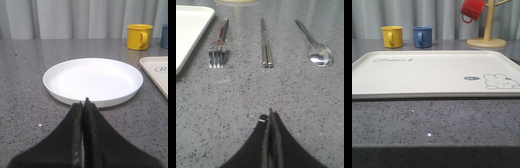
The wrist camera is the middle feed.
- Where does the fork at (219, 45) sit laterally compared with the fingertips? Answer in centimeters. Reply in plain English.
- Best guess: 7.2 cm to the left.
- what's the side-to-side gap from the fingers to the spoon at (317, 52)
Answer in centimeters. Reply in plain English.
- 7.6 cm to the right to line up with the spoon at (317, 52).
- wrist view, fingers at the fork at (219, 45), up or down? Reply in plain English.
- Up in the wrist-cam view.
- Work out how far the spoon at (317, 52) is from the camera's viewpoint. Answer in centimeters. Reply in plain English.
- Its depth is about 27.2 cm.
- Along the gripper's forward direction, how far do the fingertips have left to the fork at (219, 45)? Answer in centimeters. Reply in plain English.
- It's 15.1 cm.
